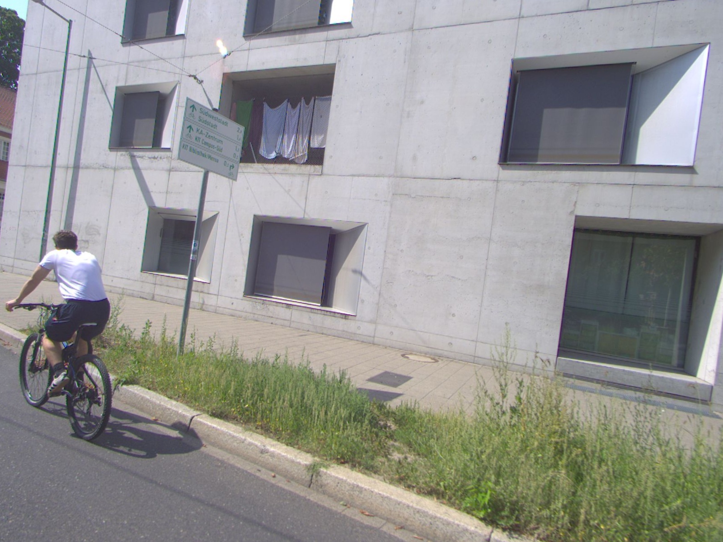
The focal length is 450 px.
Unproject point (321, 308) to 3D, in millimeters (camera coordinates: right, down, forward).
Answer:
(-1006, 899, 10909)

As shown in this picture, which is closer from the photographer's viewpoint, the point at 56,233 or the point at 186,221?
the point at 186,221

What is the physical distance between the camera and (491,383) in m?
7.76

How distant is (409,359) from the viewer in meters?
9.05

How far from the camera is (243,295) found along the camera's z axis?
11.7m

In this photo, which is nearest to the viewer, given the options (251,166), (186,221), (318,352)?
(318,352)

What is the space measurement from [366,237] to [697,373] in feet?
22.9

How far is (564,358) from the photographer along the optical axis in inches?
344

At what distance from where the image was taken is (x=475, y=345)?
9.33 metres

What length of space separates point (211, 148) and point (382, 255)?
5.18m

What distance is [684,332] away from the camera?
929 centimetres

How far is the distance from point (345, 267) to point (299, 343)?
8.24ft

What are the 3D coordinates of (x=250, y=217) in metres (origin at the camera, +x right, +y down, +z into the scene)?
(-2.96, -1.35, 11.74)

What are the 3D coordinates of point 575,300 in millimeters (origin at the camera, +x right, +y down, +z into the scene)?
(4726, 636, 10089)

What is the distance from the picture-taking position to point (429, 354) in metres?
9.67

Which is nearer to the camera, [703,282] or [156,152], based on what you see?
[703,282]

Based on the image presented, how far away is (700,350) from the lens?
28.3ft

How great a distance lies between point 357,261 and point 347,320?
138 cm

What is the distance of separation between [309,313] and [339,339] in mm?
1110

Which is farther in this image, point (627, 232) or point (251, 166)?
point (251, 166)

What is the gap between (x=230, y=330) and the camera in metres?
9.50

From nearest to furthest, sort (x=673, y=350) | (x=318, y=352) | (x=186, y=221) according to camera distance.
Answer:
(x=318, y=352) → (x=673, y=350) → (x=186, y=221)

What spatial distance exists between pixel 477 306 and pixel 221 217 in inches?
282
